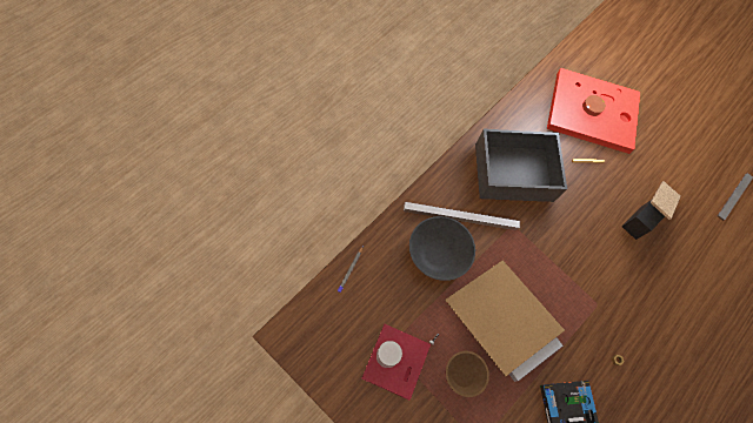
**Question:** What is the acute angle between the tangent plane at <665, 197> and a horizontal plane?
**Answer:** Around 33°.

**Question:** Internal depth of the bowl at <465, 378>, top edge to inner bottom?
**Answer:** Around 31 millimeters.

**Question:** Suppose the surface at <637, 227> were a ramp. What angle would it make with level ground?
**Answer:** Around 89°.

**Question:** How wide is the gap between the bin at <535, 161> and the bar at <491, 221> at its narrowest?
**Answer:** Around 48 millimeters.

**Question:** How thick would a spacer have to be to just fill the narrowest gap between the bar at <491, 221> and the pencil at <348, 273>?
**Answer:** Around 123 millimeters.

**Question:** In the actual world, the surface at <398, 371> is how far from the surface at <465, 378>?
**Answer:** Around 135 millimeters.

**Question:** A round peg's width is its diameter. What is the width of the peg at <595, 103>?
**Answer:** Around 52 millimeters.

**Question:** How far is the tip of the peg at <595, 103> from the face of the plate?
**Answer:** Around 17 millimeters.

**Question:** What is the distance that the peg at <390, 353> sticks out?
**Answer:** Around 45 millimeters.

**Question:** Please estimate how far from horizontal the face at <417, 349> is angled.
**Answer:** Around 0°.

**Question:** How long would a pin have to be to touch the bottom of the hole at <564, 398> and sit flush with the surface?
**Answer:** Around 6 millimeters.

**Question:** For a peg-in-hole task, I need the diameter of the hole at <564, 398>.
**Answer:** Around 18 millimeters.

